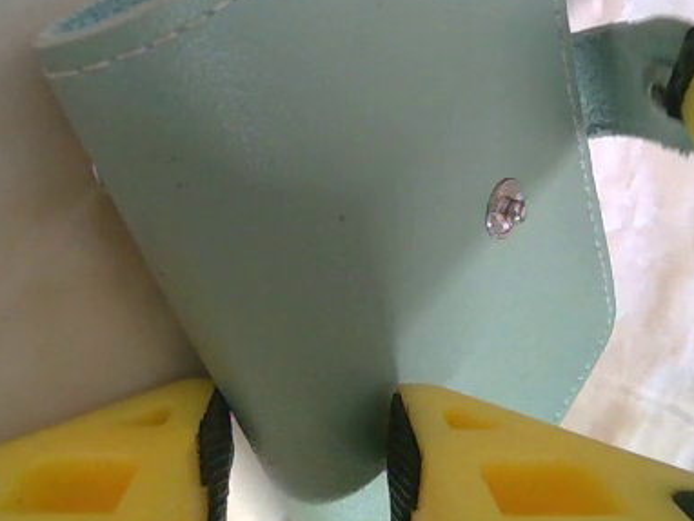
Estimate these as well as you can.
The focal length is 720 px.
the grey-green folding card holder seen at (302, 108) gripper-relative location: left: 0 centimeters; up: 4 centimeters; back: 0 centimeters
